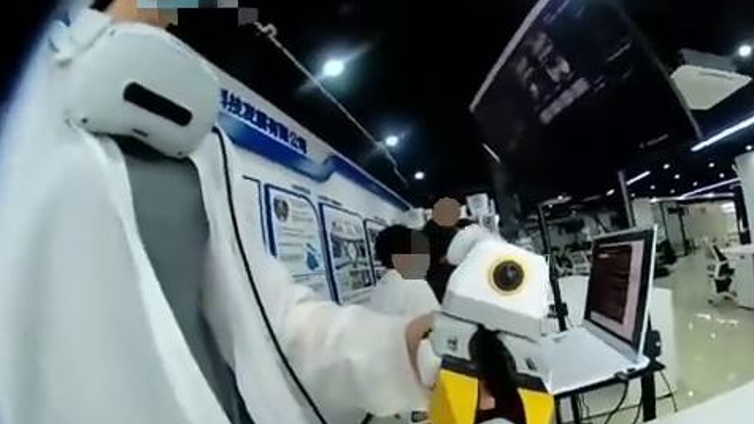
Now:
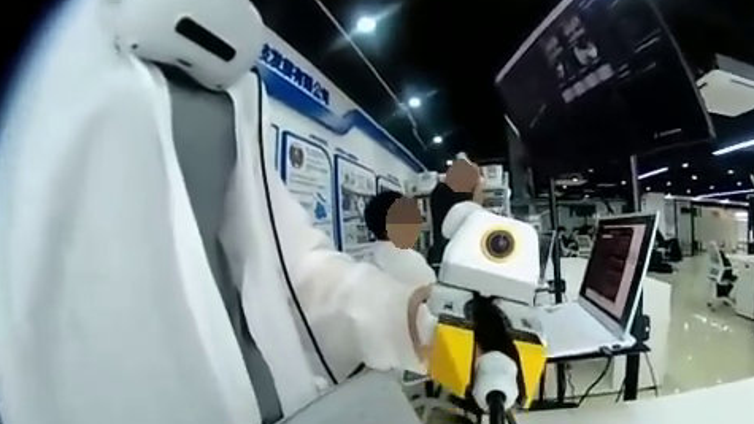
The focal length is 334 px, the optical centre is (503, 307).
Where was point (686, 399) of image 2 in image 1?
[707, 408]
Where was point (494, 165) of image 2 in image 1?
[478, 195]
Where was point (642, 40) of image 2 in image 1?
[614, 48]
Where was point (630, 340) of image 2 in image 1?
[644, 361]
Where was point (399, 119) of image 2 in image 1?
[378, 159]
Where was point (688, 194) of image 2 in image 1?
[672, 194]
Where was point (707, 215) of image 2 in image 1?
[694, 212]
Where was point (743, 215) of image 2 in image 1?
[730, 205]
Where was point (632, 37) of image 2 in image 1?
[603, 45]
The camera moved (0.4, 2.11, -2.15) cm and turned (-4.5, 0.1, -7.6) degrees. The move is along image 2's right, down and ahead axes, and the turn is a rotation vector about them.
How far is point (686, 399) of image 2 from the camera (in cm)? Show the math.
Same point in image 1: (707, 408)
Lens distortion: too large to triangulate
Depth by eye ≈ 62.5 cm
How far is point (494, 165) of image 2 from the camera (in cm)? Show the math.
Same point in image 1: (478, 195)
Lens distortion: too large to triangulate
Depth by eye ≈ 439.4 cm
